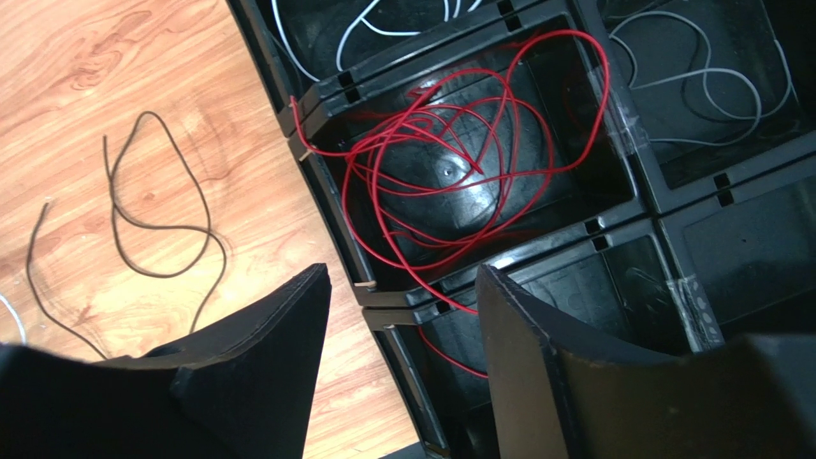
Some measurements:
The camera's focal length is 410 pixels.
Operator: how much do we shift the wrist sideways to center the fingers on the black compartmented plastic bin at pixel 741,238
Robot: Right: 23.7 centimetres
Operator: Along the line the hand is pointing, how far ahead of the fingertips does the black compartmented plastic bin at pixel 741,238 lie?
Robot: ~9.4 centimetres
